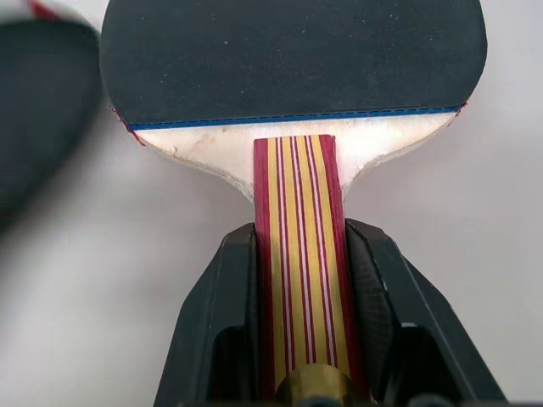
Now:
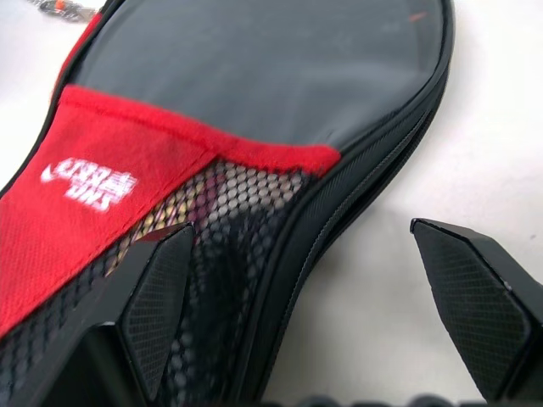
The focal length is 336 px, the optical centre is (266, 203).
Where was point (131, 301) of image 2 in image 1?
on the gripper
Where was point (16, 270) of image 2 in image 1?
out of view
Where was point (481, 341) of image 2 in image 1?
on the gripper
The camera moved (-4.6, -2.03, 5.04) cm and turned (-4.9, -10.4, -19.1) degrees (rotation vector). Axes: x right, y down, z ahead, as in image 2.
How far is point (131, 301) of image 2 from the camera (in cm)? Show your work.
Match in image 1: it moves with the camera, so can't triangulate
Depth ~ 6.1 cm
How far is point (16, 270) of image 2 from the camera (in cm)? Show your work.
Match in image 1: out of view, so can't triangulate
Depth ~ 11.4 cm
